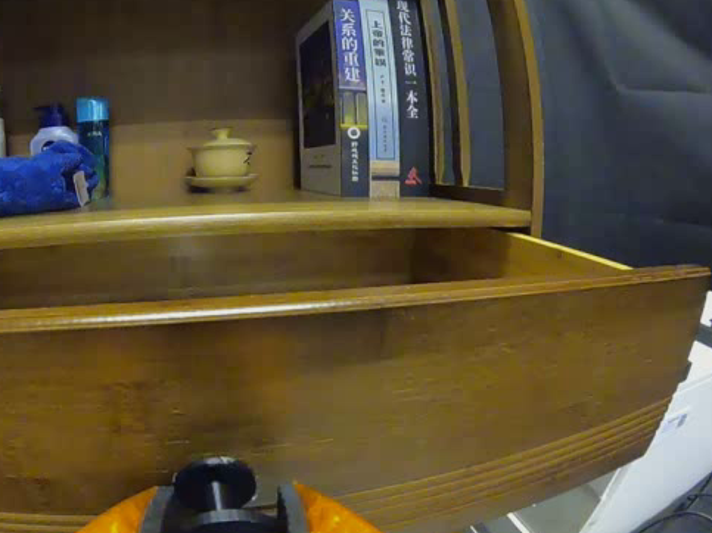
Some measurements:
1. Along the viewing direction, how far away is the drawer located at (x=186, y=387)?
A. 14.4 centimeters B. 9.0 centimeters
A
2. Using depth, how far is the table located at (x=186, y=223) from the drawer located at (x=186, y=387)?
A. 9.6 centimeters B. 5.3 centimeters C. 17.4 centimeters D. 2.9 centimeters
C
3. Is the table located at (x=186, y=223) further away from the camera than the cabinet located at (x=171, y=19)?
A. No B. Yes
A
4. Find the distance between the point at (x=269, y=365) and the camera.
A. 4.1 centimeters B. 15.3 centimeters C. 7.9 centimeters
B
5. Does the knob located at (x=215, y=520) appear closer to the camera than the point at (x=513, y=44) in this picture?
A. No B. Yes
B
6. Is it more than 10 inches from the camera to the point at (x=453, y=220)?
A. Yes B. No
A
